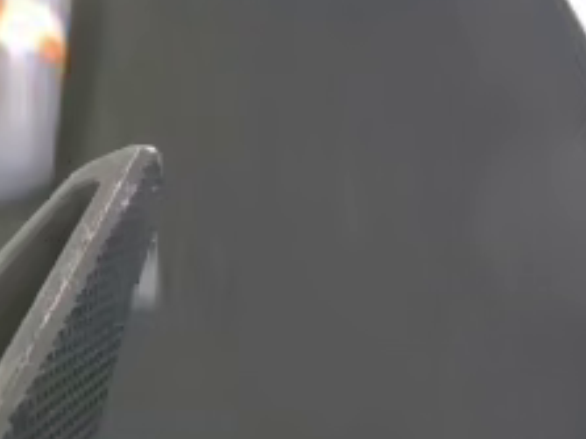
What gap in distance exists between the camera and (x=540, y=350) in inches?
15.44

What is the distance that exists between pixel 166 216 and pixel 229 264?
0.054 meters

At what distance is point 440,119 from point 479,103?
28 millimetres

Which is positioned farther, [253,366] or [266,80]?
[266,80]

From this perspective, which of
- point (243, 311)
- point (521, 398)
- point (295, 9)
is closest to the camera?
point (521, 398)

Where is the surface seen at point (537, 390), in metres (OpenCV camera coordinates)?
(0.112, 0.078, 0.379)

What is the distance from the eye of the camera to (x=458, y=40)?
1.826 ft

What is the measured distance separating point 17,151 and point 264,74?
15.7cm

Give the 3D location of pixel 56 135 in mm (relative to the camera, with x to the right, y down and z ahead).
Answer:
(-140, -51, 535)

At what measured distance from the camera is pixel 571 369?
15.08 inches

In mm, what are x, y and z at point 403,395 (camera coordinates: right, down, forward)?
(51, 81, 389)

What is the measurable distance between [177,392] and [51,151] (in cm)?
18.5

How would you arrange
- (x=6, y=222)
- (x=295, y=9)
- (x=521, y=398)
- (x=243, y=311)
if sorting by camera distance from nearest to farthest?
(x=521, y=398) < (x=243, y=311) < (x=6, y=222) < (x=295, y=9)

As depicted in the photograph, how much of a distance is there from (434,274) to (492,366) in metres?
0.061

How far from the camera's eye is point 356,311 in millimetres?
425

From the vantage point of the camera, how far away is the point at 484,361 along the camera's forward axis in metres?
0.393

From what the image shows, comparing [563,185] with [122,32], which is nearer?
[563,185]

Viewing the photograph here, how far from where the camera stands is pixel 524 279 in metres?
0.420

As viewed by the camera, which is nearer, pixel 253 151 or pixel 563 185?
pixel 563 185

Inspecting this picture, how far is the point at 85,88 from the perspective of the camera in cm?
57.5

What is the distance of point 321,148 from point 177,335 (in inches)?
5.64

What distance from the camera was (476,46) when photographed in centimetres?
55.0

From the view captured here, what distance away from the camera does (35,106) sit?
1.723 feet
